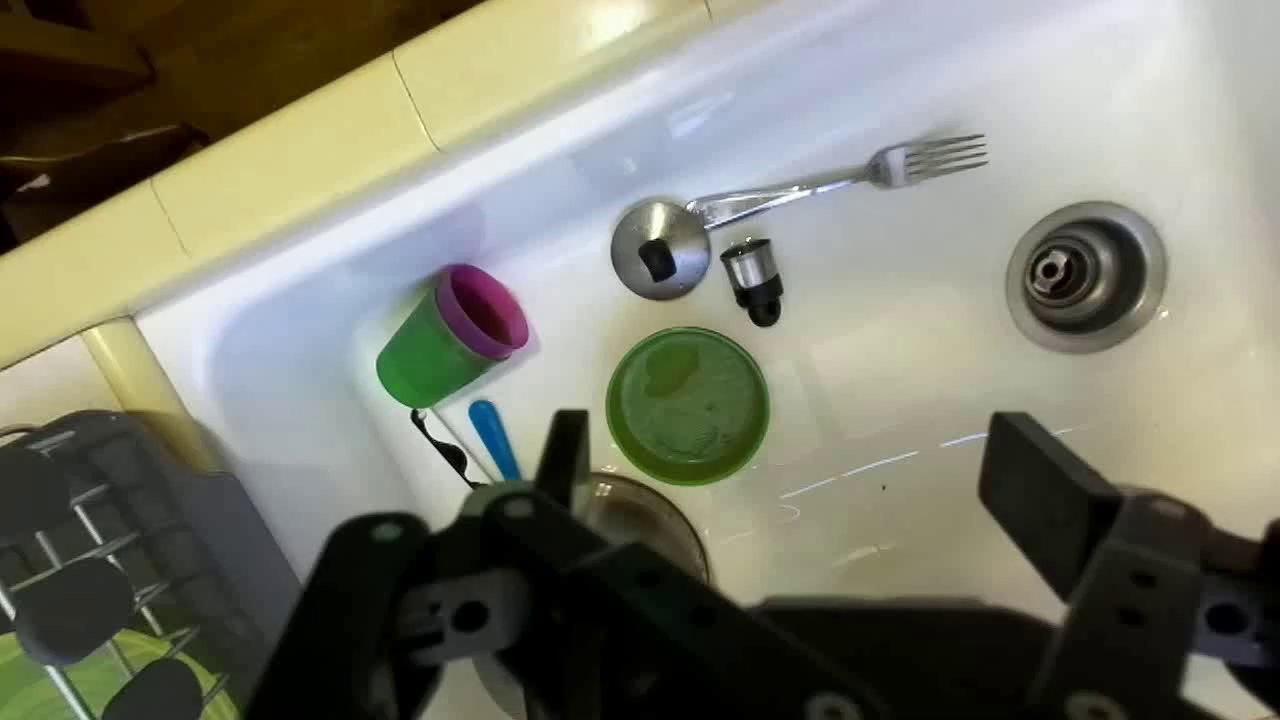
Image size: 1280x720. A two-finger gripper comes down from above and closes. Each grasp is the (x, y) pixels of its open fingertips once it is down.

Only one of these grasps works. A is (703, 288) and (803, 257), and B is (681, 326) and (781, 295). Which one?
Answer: A

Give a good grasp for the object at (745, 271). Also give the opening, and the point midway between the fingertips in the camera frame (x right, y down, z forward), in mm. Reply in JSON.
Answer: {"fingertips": [[719, 299], [793, 270]], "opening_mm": 58, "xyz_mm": [82, -58, 547]}

